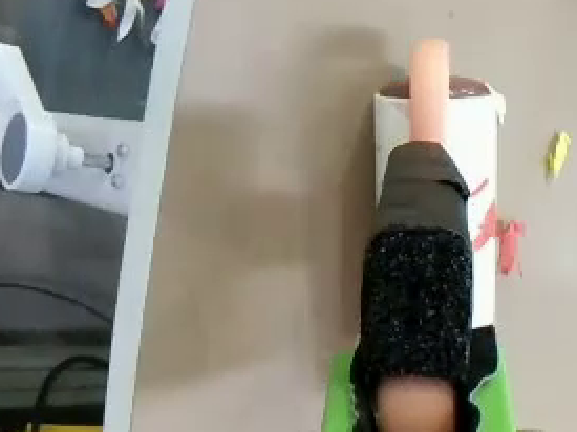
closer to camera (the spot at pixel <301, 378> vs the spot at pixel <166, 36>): the spot at pixel <166, 36>
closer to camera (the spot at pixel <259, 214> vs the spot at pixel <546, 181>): the spot at pixel <259, 214>
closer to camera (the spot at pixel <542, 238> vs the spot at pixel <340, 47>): the spot at pixel <340, 47>
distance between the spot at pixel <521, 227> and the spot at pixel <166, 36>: 22.4 centimeters
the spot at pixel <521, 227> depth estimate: 37.6 centimeters
